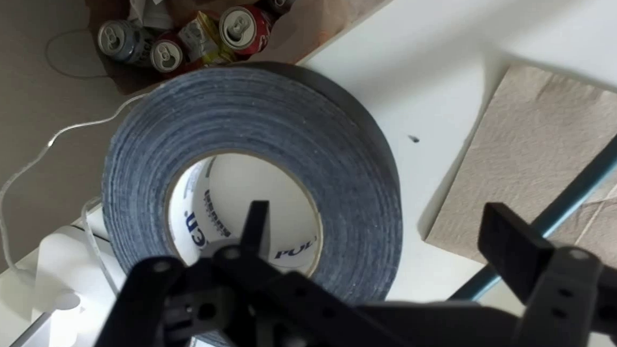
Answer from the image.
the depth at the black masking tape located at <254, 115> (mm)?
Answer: I'd say 173 millimeters.
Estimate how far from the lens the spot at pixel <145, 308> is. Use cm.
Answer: Its depth is about 9.1 centimeters.
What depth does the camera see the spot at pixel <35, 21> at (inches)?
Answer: 23.3 inches from the camera.
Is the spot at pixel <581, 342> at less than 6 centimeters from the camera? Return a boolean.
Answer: false
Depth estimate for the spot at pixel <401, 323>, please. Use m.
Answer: Somewhere near 0.090 meters.
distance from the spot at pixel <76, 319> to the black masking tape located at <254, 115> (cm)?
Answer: My estimate is 19.8 centimeters.
